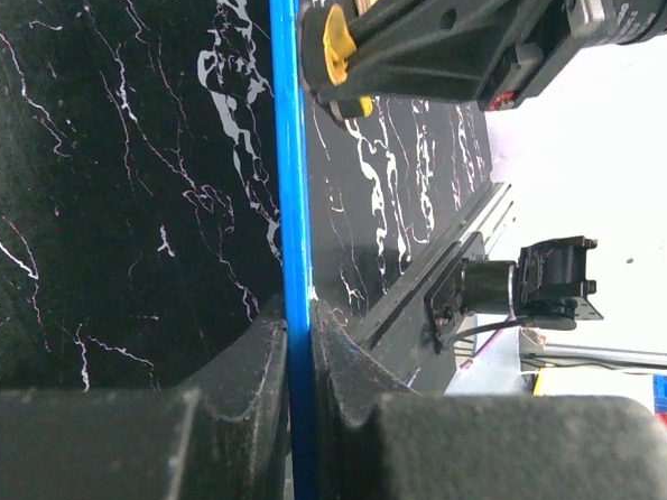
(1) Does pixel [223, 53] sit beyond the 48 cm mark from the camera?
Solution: no
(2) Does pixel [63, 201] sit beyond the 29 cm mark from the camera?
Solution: no
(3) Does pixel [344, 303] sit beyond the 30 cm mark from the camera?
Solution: yes
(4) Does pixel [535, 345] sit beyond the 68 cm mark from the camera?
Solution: yes
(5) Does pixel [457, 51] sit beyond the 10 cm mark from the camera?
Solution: yes
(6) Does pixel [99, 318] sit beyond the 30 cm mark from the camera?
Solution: no
